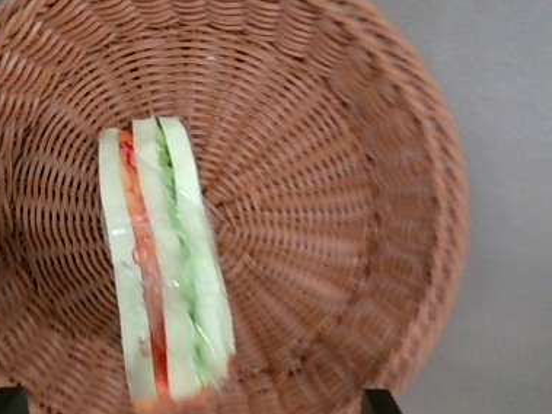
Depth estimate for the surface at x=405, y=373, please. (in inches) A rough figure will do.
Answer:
12
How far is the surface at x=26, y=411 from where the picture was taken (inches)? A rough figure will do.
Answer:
6
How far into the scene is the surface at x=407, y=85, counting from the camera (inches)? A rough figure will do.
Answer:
11
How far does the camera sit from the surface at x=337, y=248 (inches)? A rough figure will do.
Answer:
13
